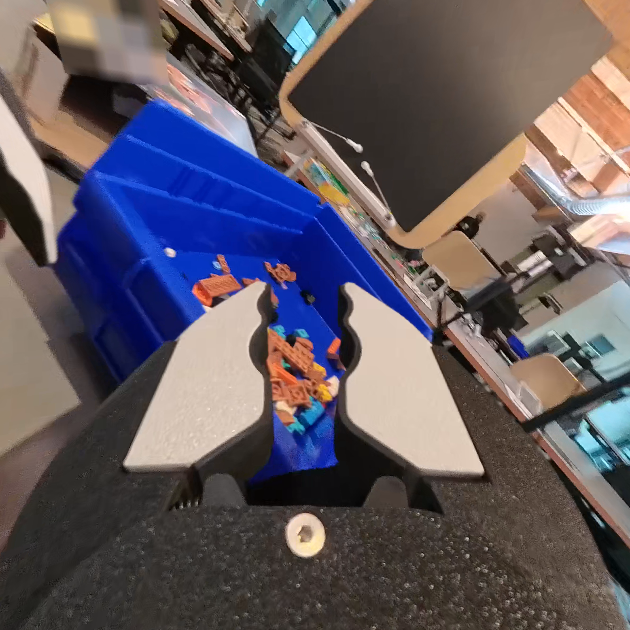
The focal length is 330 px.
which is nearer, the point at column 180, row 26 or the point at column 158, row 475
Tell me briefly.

That would be the point at column 158, row 475.

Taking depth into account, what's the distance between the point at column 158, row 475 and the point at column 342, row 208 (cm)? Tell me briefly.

About 189.2 centimeters, straight-line.

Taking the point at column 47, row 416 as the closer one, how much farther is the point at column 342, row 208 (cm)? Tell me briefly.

Estimated 165.4 centimeters.

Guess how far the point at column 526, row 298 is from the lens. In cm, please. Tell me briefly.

434.8 centimeters or so.

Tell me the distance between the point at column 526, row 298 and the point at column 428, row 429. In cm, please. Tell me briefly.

Around 507.8 centimeters, point to point.

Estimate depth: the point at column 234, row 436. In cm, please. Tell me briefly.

Somewhere near 6.8 centimeters.

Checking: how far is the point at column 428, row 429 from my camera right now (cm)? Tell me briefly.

It's roughly 7.2 centimeters from the lens.

